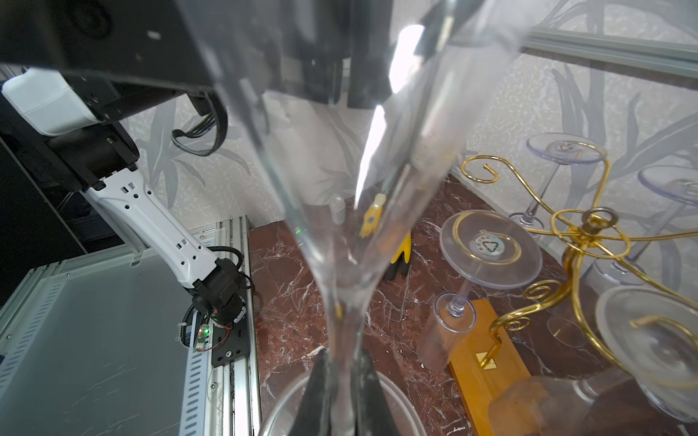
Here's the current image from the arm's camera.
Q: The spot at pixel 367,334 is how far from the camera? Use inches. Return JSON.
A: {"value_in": 19.6}
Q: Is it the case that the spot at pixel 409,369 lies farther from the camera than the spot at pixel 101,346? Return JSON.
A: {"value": false}
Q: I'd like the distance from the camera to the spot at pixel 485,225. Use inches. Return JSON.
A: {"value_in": 8.2}
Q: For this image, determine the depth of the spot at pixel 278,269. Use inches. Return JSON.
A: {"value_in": 24.7}
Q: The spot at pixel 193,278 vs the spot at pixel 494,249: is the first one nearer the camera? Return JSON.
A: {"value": false}
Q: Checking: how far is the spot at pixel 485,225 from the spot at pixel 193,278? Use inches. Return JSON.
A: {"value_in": 17.2}
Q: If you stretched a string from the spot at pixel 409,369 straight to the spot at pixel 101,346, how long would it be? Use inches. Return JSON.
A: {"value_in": 25.1}
